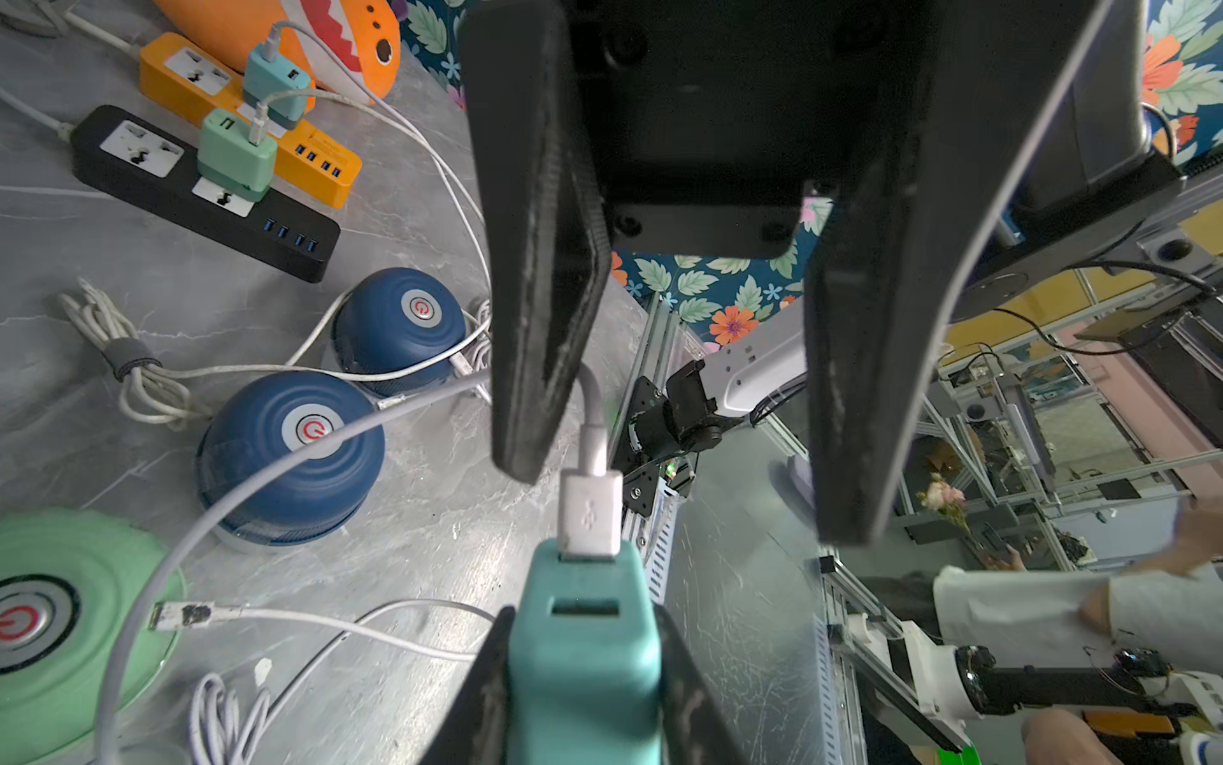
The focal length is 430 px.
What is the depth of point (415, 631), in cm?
32.4
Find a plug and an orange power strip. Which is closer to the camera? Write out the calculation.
Plug: at (236, 163), depth ≈ 31.6 cm
Orange power strip: at (188, 81), depth ≈ 35.6 cm
Compare the depths: 31.6 < 35.6
Closer to the camera: plug
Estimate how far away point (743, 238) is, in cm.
11.9
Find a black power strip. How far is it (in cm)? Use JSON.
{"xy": [129, 160], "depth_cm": 29.8}
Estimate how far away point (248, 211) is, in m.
0.339
